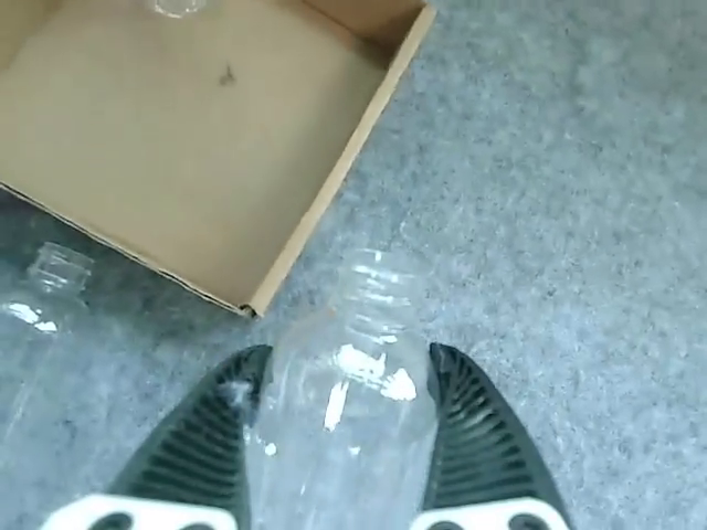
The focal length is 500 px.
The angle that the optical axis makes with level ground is 75 deg.
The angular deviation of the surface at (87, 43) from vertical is 89 deg.
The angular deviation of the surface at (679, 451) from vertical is 90 deg.
